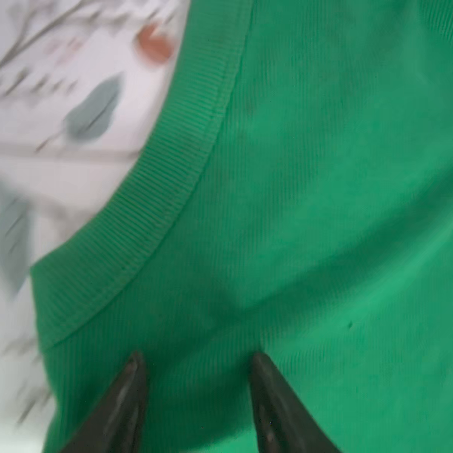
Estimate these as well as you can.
> Find: distance between gripper tips and the ribbed green cloth located at (x=342, y=219).
a: 39 mm b: 80 mm
b
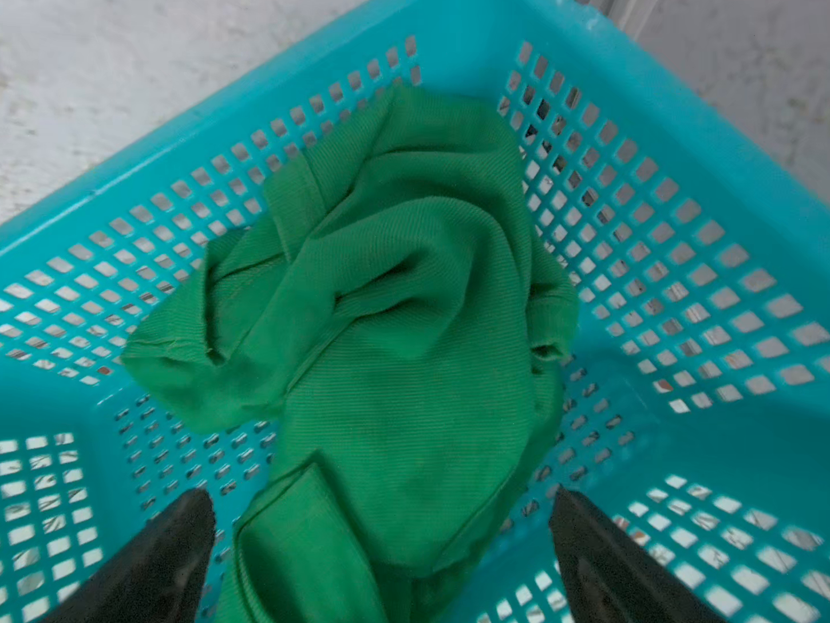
> Find: distance between gripper tips and the ribbed green cloth located at (x=374, y=321).
a: 160 mm b: 539 mm c: 294 mm d: 87 mm
d
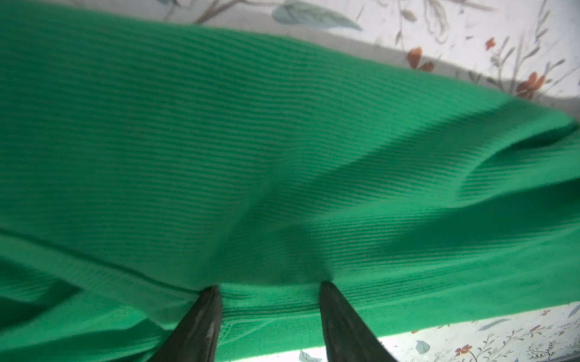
> Find: distance between gripper tips and the ribbed green cloth located at (x=260, y=165).
a: 268 mm b: 163 mm c: 99 mm d: 60 mm
d
